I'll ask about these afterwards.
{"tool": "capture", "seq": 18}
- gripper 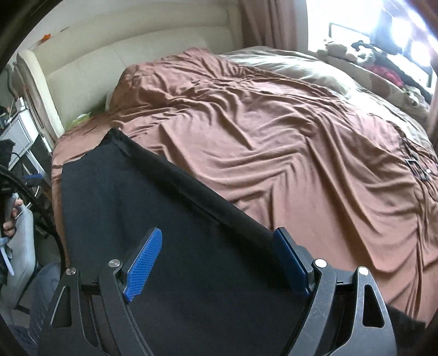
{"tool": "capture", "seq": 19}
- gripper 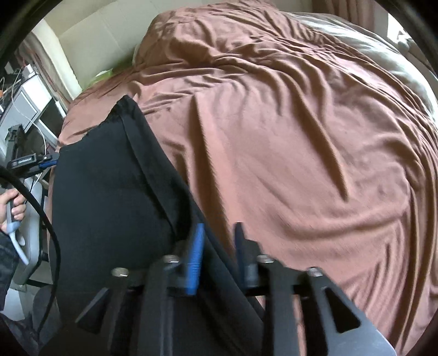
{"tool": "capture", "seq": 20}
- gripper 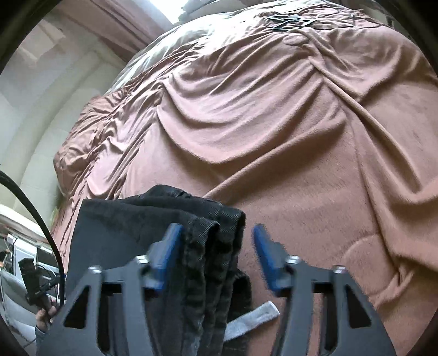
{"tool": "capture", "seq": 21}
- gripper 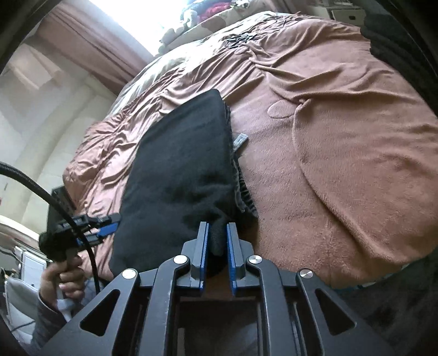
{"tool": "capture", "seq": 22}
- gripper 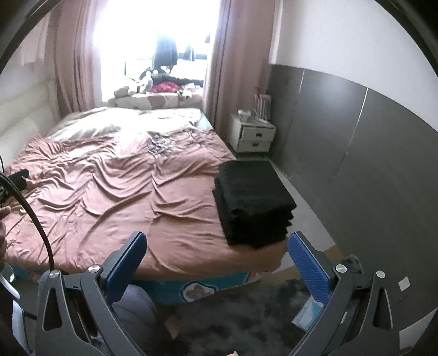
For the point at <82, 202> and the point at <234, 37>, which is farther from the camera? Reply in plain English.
The point at <234, 37>, it's more distant.
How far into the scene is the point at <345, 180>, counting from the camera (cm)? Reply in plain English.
Looks like 117.0 centimeters.
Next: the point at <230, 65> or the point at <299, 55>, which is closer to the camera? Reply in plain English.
That's the point at <299, 55>.
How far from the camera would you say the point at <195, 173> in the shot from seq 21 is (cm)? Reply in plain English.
Depth: 20.2 centimeters.
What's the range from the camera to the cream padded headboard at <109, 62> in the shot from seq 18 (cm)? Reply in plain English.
Roughly 60.0 centimeters.
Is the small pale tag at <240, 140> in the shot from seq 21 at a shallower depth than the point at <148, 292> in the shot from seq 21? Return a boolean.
false
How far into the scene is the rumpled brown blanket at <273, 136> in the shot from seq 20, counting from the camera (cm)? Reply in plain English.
About 16.1 centimeters from the camera.
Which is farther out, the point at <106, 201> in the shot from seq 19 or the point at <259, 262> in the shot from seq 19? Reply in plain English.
The point at <106, 201> in the shot from seq 19 is the more distant one.
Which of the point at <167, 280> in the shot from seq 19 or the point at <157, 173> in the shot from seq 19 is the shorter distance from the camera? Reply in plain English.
It looks like the point at <167, 280> in the shot from seq 19 is nearer.
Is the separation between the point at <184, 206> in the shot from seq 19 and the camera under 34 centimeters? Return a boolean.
true
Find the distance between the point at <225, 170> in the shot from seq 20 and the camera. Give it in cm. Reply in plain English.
Close to 17.5 centimeters.
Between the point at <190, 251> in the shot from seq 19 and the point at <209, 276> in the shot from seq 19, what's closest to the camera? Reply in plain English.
That would be the point at <190, 251> in the shot from seq 19.
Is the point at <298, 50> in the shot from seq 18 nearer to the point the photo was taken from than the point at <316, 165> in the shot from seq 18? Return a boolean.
false
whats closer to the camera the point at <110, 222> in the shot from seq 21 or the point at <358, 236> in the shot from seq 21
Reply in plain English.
The point at <358, 236> in the shot from seq 21.
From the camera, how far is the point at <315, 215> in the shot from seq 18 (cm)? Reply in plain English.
The camera is 20.5 centimeters from the point at <315, 215> in the shot from seq 18.
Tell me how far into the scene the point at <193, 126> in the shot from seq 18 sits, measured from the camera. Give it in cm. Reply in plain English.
Roughly 40.0 centimeters from the viewpoint.
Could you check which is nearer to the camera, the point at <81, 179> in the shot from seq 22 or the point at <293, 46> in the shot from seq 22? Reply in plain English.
the point at <81, 179> in the shot from seq 22
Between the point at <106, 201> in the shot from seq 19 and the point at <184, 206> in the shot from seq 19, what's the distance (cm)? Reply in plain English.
9.2 centimeters
